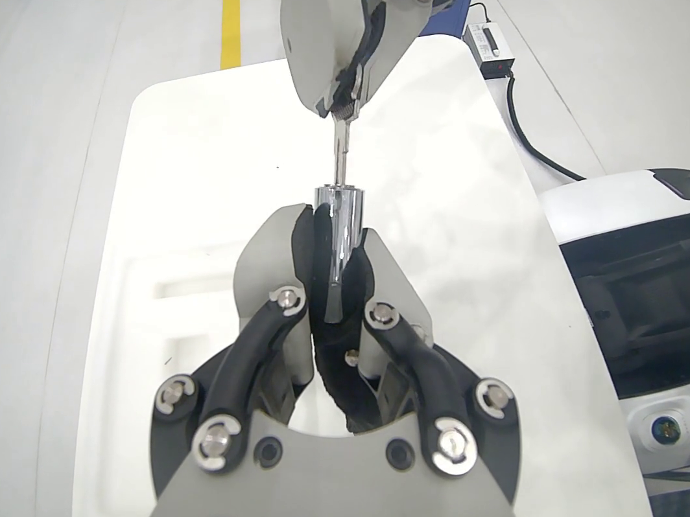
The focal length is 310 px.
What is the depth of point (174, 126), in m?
0.514
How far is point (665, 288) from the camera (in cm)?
58.7
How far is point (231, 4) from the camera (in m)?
1.612
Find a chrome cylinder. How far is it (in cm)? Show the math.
Pixel: (344, 199)
Edges: (339, 185), (339, 321)
Size in pixels = 321 - 185 = 136 px
Actual size ~ 4.6 cm
Depth = focal length * actual size / size in pixels = 310 * 4.6 / 136 = 10.5 cm
